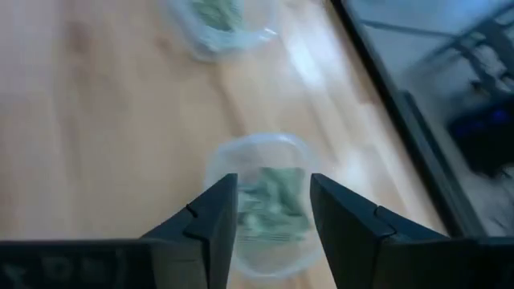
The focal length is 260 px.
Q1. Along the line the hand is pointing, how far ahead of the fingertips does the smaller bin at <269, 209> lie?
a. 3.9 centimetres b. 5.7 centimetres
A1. b

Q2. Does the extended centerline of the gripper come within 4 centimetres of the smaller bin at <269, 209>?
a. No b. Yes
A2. a

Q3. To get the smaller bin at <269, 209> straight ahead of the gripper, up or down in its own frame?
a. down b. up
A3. a

